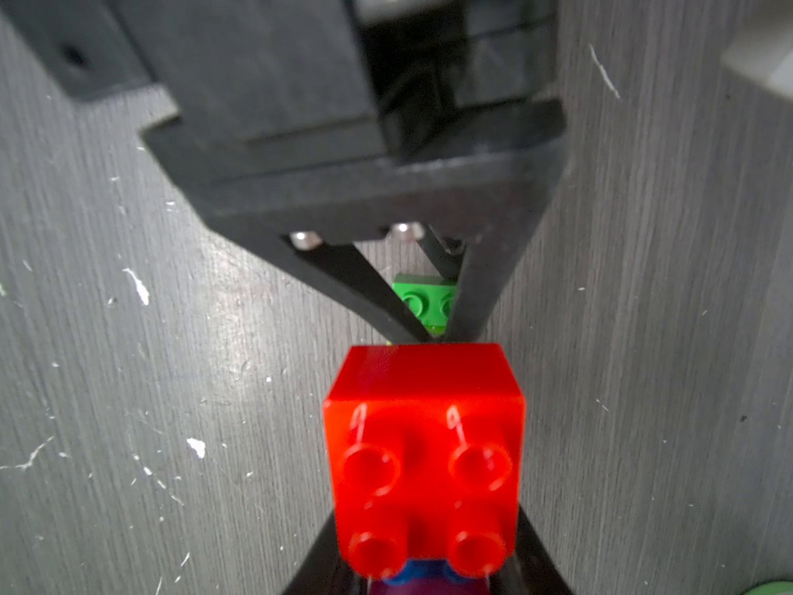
1. Before approaching the red brick, how far must I move horizontally and vertically to be lined up? A rough figure will do. Say it as you would aloud.
left: zero centimetres and up: four centimetres
